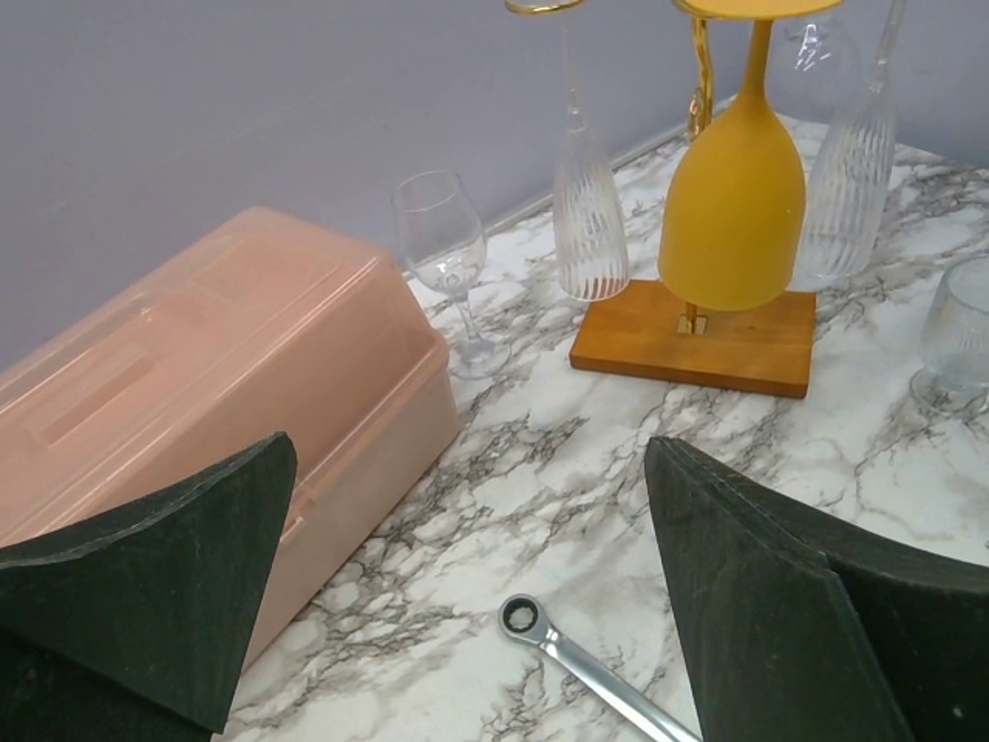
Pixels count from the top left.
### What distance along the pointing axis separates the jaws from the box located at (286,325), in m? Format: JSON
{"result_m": 0.200}

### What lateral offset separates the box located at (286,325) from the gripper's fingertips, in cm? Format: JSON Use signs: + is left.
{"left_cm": 13.3}

